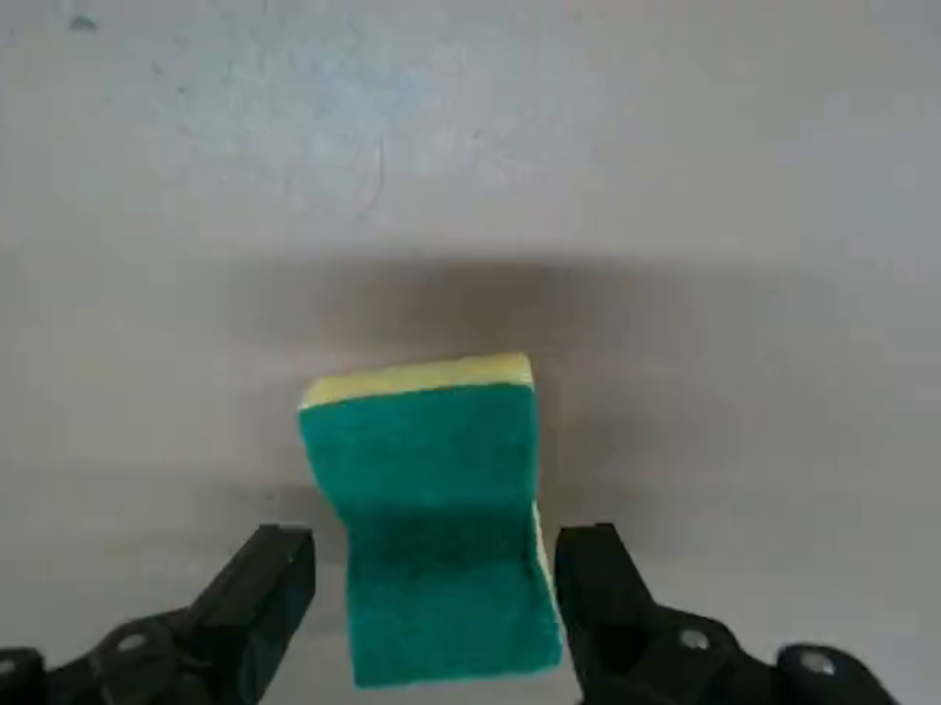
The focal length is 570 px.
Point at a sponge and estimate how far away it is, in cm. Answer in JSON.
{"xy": [422, 448], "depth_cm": 16.1}
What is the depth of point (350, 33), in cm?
16.0
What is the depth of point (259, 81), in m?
0.163
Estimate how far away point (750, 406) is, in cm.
18.7
